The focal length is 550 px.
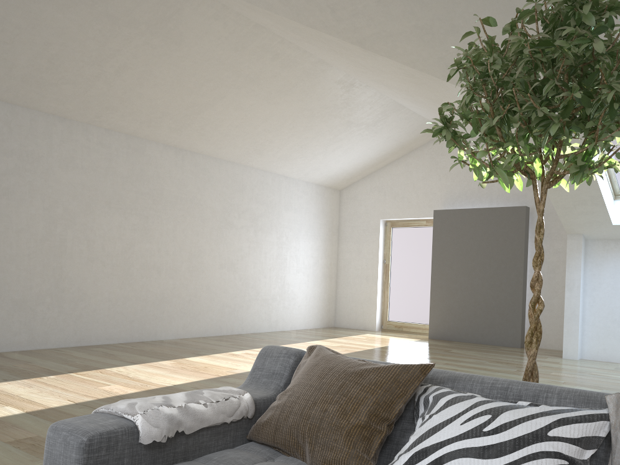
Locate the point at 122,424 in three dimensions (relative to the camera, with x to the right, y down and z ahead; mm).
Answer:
(-514, 528, 1510)

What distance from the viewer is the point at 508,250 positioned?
28.4 ft

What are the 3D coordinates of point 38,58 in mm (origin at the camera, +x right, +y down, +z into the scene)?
(-2739, -1754, 5950)

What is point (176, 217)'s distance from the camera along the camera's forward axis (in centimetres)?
816

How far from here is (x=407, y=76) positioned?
5.96m

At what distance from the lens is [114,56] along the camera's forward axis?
20.3 feet

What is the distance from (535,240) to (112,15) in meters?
5.03

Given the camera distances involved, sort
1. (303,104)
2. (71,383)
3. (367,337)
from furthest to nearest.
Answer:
(367,337) → (303,104) → (71,383)

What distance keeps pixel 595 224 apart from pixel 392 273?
4242mm

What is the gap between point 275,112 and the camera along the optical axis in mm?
7944

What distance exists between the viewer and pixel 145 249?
305 inches

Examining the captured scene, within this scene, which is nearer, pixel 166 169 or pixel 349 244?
pixel 166 169

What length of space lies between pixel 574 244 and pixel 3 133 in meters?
7.17

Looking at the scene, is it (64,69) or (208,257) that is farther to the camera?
(208,257)

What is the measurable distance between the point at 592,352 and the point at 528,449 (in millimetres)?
6962

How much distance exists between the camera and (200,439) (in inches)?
66.2

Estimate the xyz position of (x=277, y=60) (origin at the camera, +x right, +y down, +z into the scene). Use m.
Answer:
(-0.38, -2.06, 6.88)

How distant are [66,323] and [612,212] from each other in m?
6.95

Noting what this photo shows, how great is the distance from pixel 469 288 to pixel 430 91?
3.87 m

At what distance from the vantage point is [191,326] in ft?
27.2

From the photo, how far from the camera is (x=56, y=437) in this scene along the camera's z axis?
58.3 inches

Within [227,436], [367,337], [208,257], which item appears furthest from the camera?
[367,337]

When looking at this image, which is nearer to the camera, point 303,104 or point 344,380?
point 344,380
